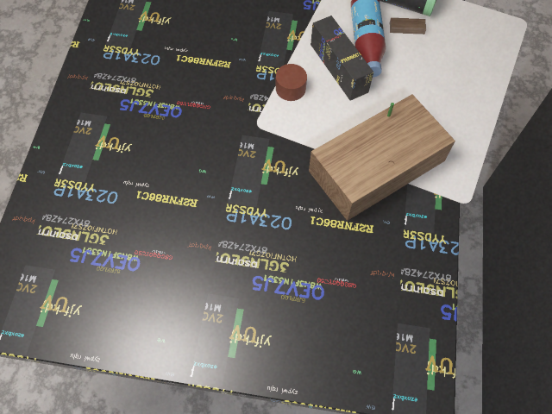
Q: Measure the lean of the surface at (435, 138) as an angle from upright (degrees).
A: 90
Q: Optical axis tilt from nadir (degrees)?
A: 26
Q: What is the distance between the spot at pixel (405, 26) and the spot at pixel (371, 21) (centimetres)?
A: 9.1
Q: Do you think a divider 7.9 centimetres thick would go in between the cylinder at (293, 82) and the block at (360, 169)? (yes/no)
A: Yes
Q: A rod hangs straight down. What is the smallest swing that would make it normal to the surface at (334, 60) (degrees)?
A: 89
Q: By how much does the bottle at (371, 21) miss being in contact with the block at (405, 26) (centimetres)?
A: 2.2
